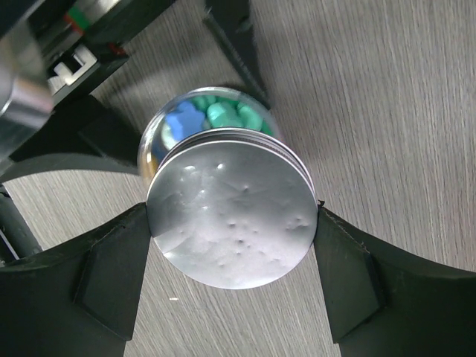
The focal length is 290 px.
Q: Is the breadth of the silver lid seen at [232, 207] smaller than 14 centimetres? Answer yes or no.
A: Yes
